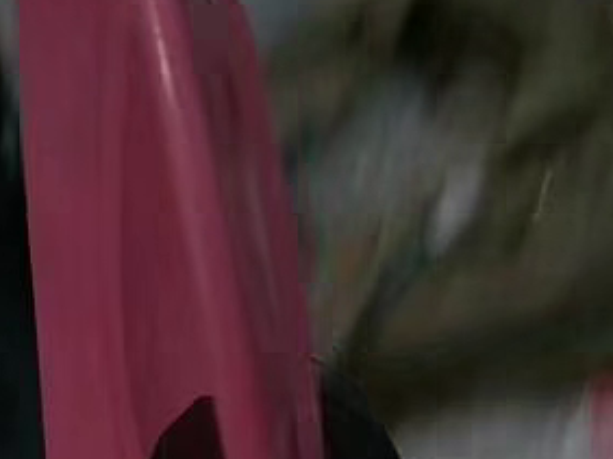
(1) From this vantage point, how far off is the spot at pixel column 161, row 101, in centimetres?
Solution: 7.0 centimetres
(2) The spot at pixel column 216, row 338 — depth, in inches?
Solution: 2.6 inches
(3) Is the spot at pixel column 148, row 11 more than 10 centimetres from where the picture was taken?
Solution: no
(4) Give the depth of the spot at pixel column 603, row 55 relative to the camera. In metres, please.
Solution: 0.914 metres
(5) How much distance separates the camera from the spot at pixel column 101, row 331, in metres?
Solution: 0.189 metres
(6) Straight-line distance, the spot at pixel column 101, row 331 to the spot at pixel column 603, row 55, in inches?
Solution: 32.0 inches
